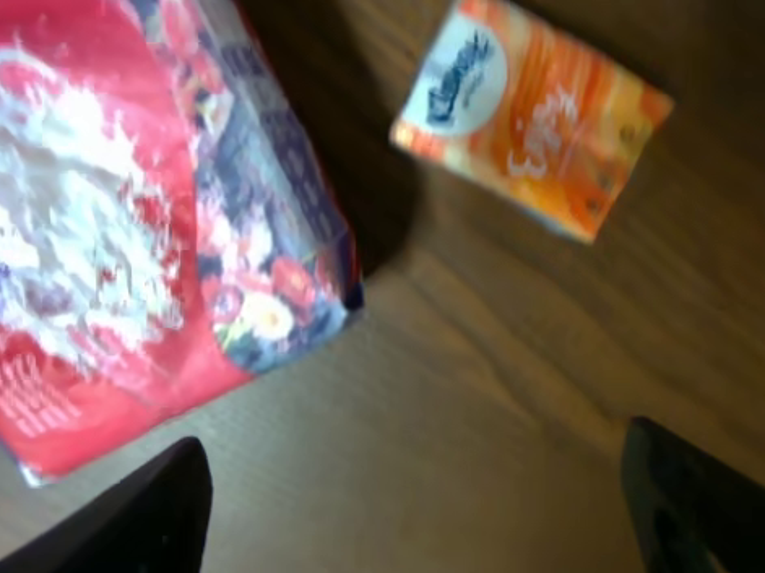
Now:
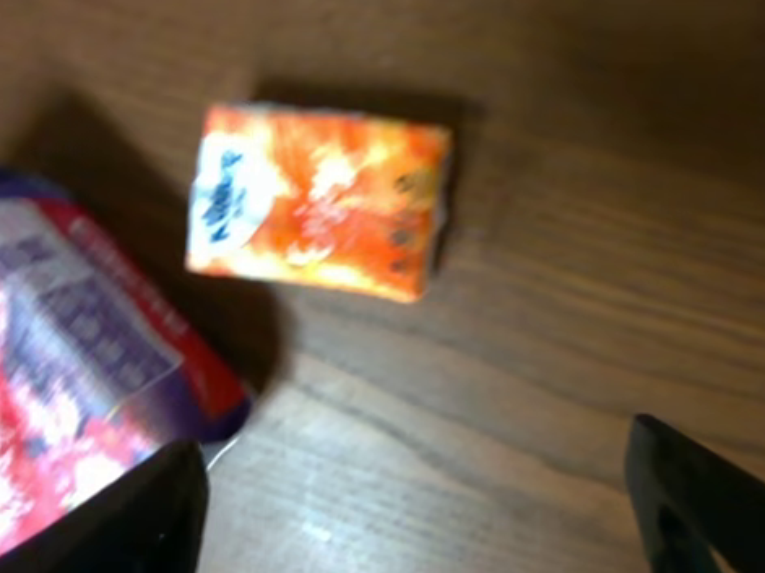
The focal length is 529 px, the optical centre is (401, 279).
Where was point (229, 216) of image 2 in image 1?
[457, 102]
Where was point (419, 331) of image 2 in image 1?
[542, 267]
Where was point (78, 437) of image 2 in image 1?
[263, 269]
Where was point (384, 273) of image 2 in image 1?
[580, 208]
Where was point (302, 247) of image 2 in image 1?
[518, 159]
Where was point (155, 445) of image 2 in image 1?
[336, 303]
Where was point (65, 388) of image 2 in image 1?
[264, 218]
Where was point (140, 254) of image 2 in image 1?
[297, 101]
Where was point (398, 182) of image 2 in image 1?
[620, 132]
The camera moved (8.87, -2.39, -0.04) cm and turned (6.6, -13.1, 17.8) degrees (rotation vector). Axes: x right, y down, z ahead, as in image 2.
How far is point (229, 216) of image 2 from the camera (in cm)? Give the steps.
In image 1: (457, 102)
Lens distortion: small
Corrected for the turn = (457, 102) rotated by (-6.6, 13.1, -17.8) degrees = (529, 134)
Shift in x = 529 - 229 = 300 px
Pixels from centre = 529 - 401 = 128 px
Depth = (focal length * move right - pixels from centre * move ahead) / shift = (529 * 8.87 - 128 * (-0.04)) / 300 = (4692.23 - (-5.12)) / 300 = 4697.35 / 300 = 15.7 cm
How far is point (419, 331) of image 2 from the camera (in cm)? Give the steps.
In image 1: (542, 267)
Lens distortion: small
Corrected for the turn = (542, 267) rotated by (-6.6, 13.1, -17.8) degrees = (678, 263)
Shift in x = 678 - 419 = 259 px
Pixels from centre = 678 - 401 = 277 px
Depth = (focal length * move right - pixels from centre * move ahead) / shift = (529 * 8.87 - 277 * (-0.04)) / 259 = (4692.23 - (-11.08)) / 259 = 4703.31 / 259 = 18.2 cm
